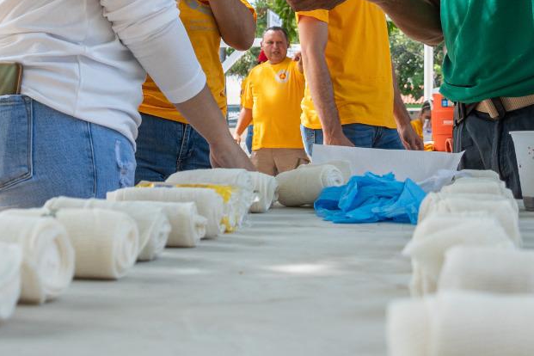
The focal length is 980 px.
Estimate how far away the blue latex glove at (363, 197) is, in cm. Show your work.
Opposite edges: (317, 197), (423, 198)
Physical size ≈ 23.6 cm
Apparent size = √((423 − 317)² + (198 − 197)²) = 106 px
Distance from the camera = focal length × physical size ÷ apparent size = 980 × 23.6 ÷ 106 = 218.2 cm
